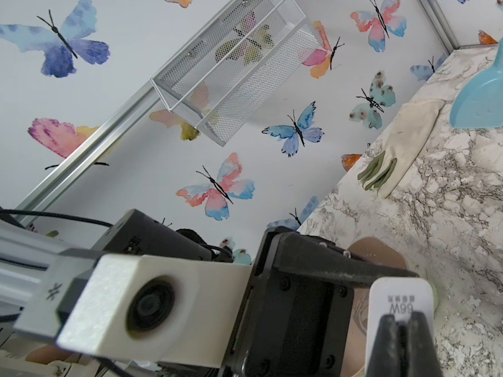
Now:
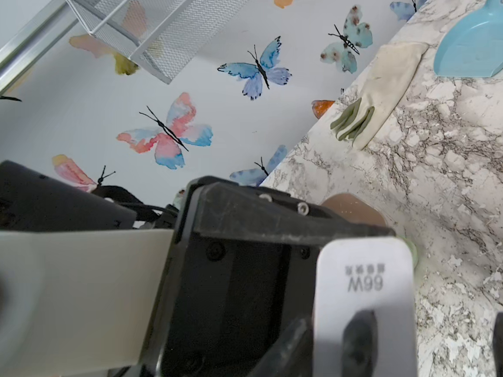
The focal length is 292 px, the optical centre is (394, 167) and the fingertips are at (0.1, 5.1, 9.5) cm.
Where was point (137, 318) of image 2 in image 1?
[222, 330]
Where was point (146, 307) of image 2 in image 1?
[229, 323]
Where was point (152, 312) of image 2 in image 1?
[234, 327]
